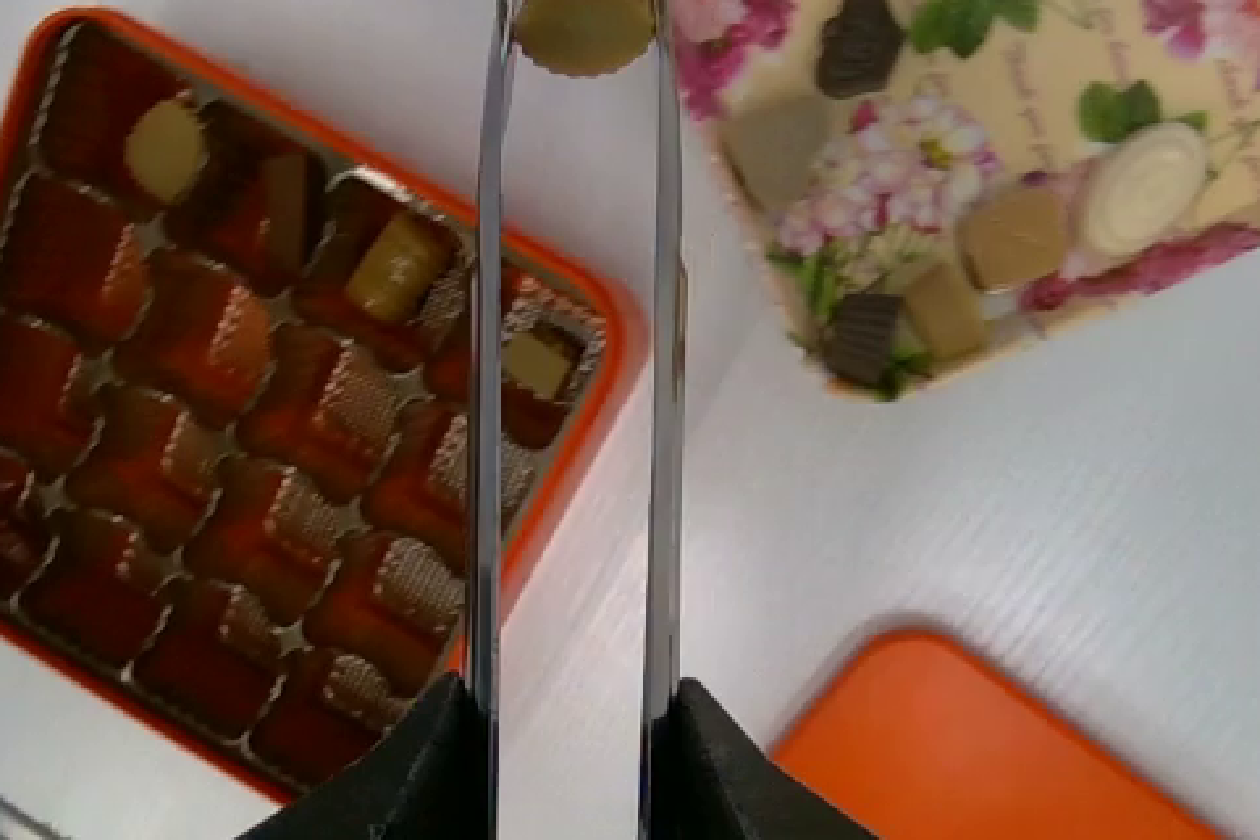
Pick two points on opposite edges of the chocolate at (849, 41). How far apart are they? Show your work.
True size ~ 2.1 cm
Endpoints: (823, 32), (897, 60)
Apparent size = sqrt((897 - 823)**2 + (60 - 32)**2) = 79 px
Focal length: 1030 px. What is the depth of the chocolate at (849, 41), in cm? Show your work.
Distance = focal length * true size / apparent size = 1030 * 2.1 / 79 = 27.4 cm
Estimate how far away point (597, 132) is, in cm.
30.3
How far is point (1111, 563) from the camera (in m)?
0.305
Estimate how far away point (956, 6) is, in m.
0.275
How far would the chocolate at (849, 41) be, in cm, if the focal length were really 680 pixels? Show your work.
Distance = focal length * true size / apparent size = 680 * 2.1 / 79 = 18.1 cm
